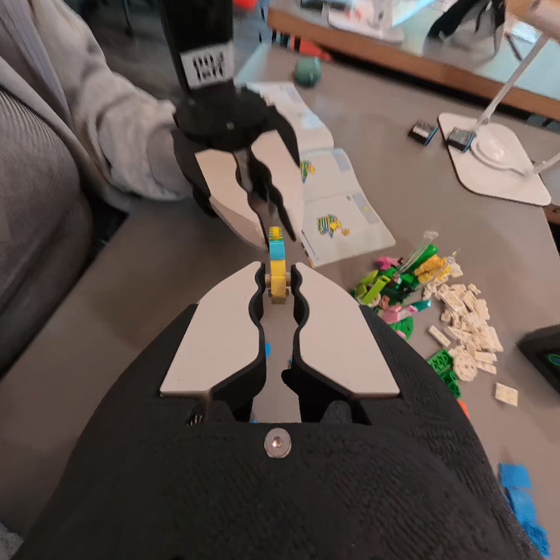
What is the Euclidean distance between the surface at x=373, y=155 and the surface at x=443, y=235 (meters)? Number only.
0.175

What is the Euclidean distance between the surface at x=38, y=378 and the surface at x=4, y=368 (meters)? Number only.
0.085

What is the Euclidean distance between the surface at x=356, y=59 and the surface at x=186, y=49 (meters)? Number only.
0.575

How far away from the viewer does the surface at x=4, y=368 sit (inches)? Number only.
9.2

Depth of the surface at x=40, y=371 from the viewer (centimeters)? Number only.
19.8

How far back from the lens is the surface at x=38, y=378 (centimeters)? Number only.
19.5

